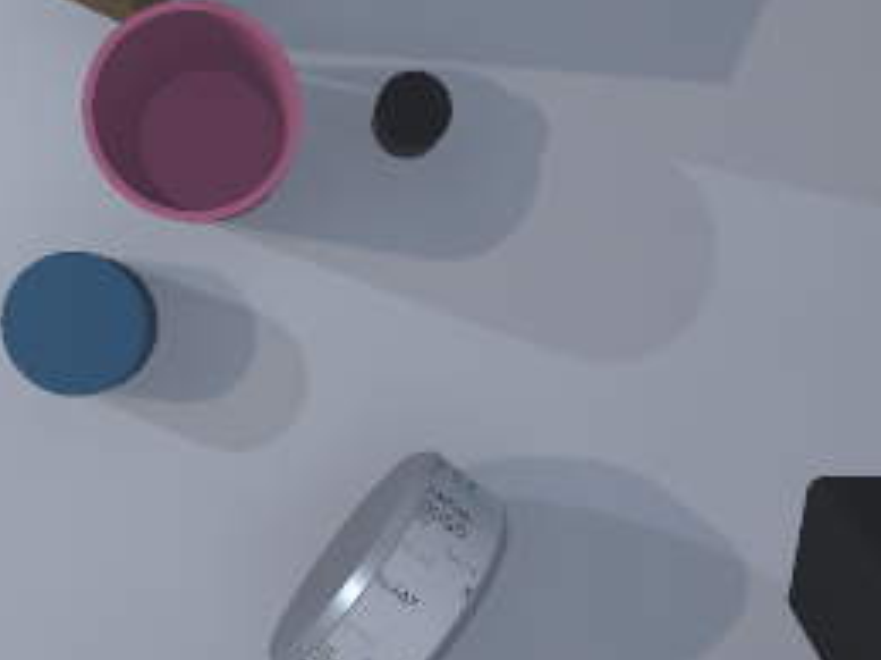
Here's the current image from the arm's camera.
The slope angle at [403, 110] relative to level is 1°.
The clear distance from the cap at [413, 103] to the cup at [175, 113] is 1.0 inches.
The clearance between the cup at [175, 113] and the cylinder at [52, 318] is 0.9 inches.
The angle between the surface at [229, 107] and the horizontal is 0°.
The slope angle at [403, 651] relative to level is 8°.
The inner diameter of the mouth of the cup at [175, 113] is 2.2 inches.
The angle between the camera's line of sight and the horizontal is 83°.
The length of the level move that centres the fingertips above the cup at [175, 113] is 3.5 inches.
